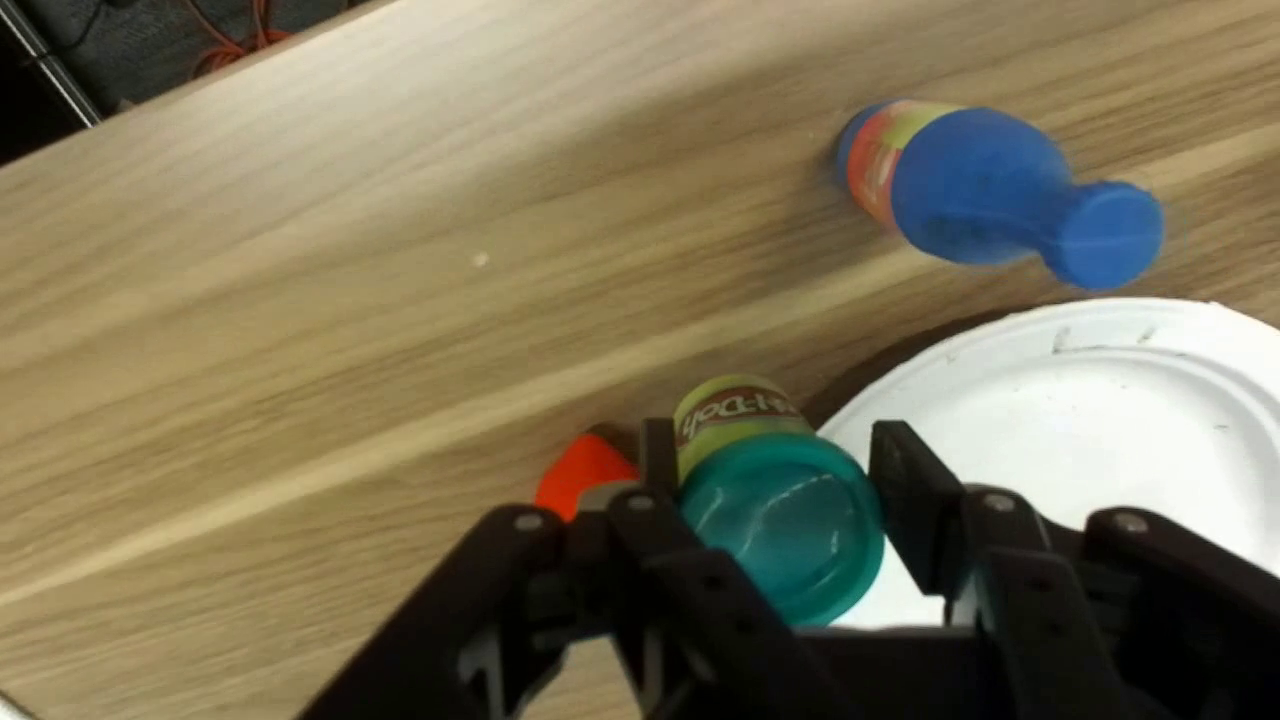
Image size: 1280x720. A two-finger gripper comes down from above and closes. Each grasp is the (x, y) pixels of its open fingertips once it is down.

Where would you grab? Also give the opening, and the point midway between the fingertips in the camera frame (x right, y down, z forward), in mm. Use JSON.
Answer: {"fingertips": [[950, 309], [1070, 76]], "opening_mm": 47, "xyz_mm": [70, -32, 142]}

